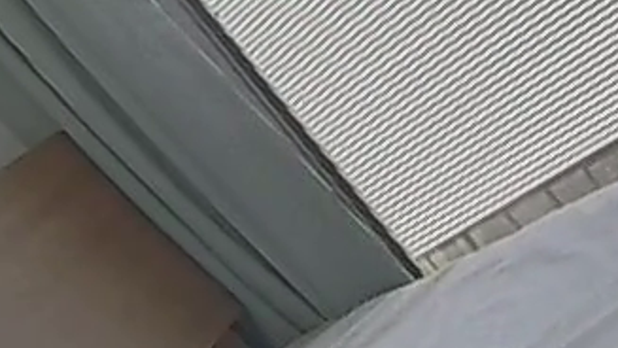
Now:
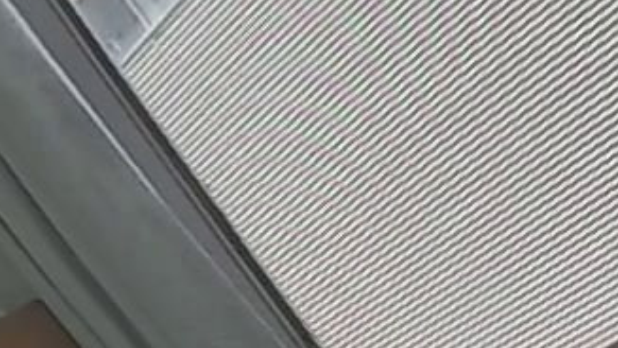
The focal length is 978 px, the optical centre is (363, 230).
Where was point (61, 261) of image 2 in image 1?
[83, 92]
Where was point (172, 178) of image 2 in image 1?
[184, 7]
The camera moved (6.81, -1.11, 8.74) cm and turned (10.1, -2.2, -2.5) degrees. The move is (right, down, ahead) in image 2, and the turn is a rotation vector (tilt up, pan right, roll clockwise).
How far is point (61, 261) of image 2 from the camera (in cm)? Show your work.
Same point in image 1: (83, 92)
Lens distortion: too large to triangulate
Depth by eye: about 128.9 cm
